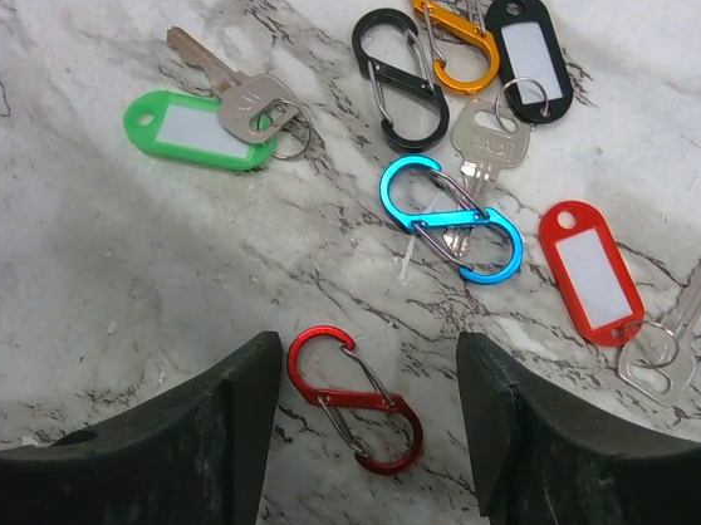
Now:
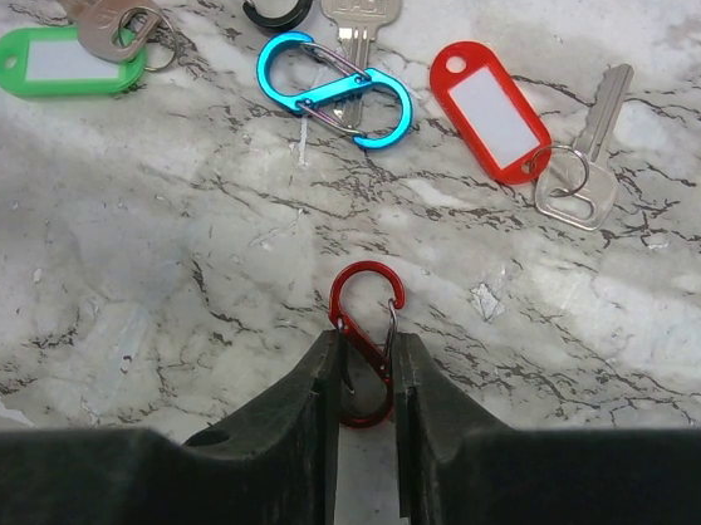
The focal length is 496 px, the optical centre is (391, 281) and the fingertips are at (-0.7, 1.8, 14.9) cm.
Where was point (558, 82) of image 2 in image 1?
[656, 257]
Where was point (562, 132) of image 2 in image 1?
[652, 305]
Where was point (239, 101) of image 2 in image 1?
[354, 205]
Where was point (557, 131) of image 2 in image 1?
[648, 303]
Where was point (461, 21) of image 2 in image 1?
[577, 181]
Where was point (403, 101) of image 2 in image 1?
[516, 246]
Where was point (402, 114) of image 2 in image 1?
[512, 258]
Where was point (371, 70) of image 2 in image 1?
[490, 210]
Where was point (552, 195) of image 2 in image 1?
[634, 364]
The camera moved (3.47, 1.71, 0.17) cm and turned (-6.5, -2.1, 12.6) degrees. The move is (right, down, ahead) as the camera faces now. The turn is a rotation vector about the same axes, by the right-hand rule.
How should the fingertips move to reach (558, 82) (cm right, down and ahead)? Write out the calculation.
Same point in image 1: (656, 257)
Lens distortion: small
With the camera's turn undone = (656, 257) rotated by (6.5, 2.1, -12.6) degrees = (667, 137)
Disparity in x = 667 - 558 = 109 px
Pixels from centre = 667 - 391 = 276 px
Depth = (focal length · move right - pixels from centre · move ahead) / disparity = (496 · 3.47 - 276 · 0.17) / 109 = (1721.12 - 46.92) / 109 = 1674.2 / 109 = 15.4 cm
Right of the camera = (x - centre x) · depth / focal length = (558 - 391) · 15.4 / 496 = 5.2 cm
Down from the camera = (y - centre y) · depth / focal length = (82 - 281) · 15.4 / 496 = -6.2 cm
From the fingertips = (right, down, depth) - fingertips = (5.2, -6.2, 15.4) - (-0.7, 1.8, 14.9) = (5.9, -8.0, 0.5) cm
Between the fingers? no
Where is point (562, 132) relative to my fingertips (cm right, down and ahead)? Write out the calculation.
Same point in image 1: (652, 305)
Lens distortion: small
With the camera's turn undone = (652, 305) rotated by (6.5, 2.1, -12.6) degrees = (670, 188)
Disparity in x = 670 - 562 = 108 px
Pixels from centre = 670 - 391 = 279 px
Depth = (focal length · move right - pixels from centre · move ahead) / disparity = (496 · 3.47 - 279 · 0.17) / 108 = (1721.12 - 47.43) / 108 = 1673.69 / 108 = 15.5 cm
Right of the camera = (x - centre x) · depth / focal length = (562 - 391) · 15.5 / 496 = 5.3 cm
Down from the camera = (y - centre y) · depth / focal length = (132 - 281) · 15.5 / 496 = -4.7 cm
From the fingertips = (right, down, depth) - fingertips = (5.3, -4.7, 15.5) - (-0.7, 1.8, 14.9) = (6.0, -6.5, 0.6) cm
Between the fingers? no
